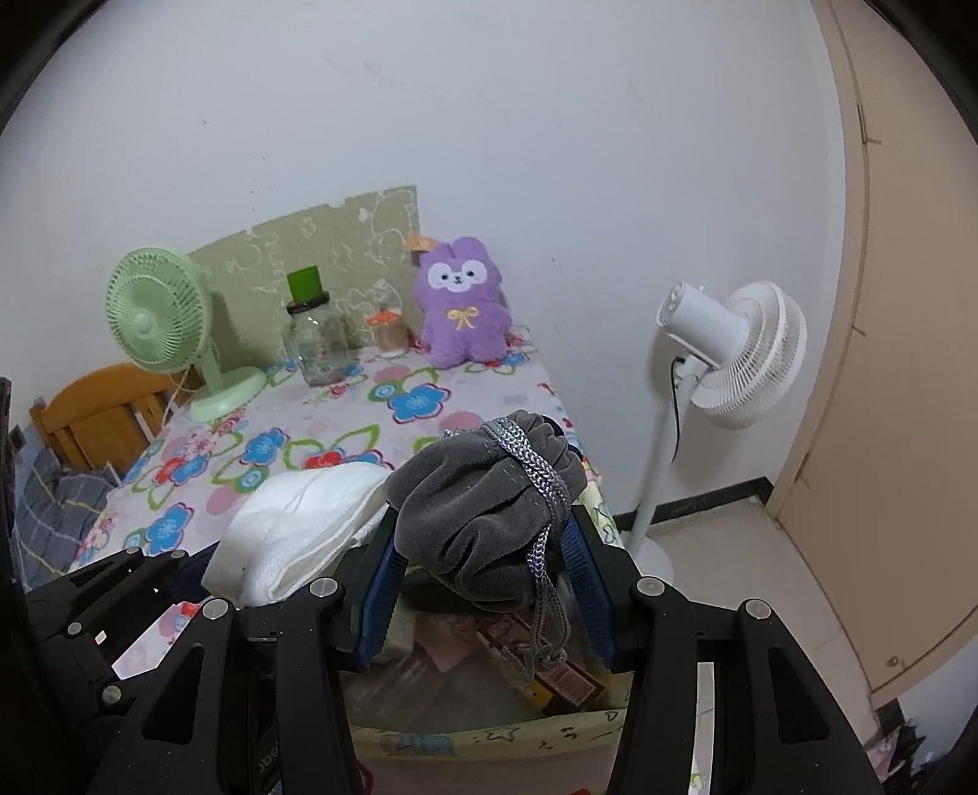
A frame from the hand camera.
Q: If objects are stored in an array ordered by image column, with index 0 at the left, which gets index 0: the purple plush rabbit or the white fan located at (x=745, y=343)?
Options: the white fan | the purple plush rabbit
A: the purple plush rabbit
Q: In the camera image, which way does the gripper travel when it goes straight from the purple plush rabbit over to the white fan: left or right?
Options: left | right
A: right
